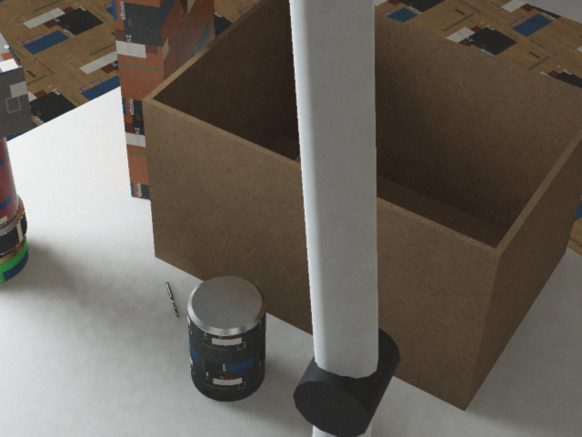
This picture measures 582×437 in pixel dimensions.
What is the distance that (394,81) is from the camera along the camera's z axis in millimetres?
1237

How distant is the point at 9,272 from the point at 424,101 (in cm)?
48.7

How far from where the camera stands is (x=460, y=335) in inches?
40.71

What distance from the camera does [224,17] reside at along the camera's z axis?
293.1cm

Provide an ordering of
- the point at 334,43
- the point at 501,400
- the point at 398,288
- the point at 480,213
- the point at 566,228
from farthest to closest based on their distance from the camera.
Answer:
the point at 480,213, the point at 566,228, the point at 501,400, the point at 398,288, the point at 334,43

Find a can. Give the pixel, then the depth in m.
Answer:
[227,338], 1.026 m

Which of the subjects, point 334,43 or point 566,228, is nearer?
point 334,43

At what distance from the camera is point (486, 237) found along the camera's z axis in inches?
49.98

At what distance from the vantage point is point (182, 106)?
1.144m

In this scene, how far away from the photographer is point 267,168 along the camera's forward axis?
41.04 inches

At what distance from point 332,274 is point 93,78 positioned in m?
2.054

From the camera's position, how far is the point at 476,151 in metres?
1.232

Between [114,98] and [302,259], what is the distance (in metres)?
0.459

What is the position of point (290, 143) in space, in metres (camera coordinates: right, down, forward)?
(-0.001, -0.093, 1.377)

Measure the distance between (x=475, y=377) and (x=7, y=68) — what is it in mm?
533

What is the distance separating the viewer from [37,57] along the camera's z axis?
2.784 meters

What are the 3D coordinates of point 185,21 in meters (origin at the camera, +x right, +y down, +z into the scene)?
(-0.115, -0.213, 1.210)

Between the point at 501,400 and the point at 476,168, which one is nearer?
the point at 501,400
